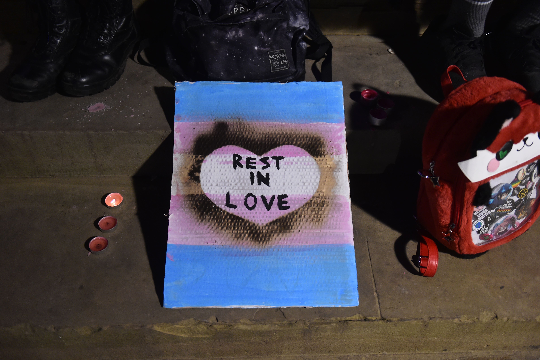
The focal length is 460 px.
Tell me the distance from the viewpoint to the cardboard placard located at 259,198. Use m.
I'd say 1.058 m.
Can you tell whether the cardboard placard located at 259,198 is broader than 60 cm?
No.
